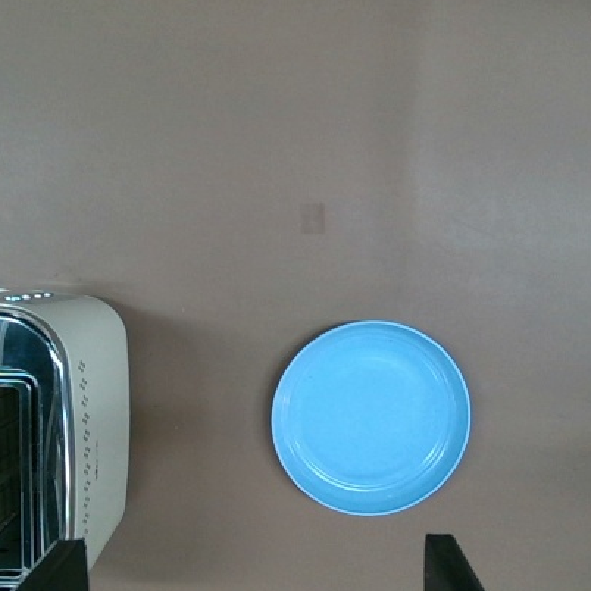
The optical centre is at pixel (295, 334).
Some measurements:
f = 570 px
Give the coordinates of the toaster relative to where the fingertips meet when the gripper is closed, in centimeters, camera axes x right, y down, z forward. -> (-17.5, -3.9, 22.0)
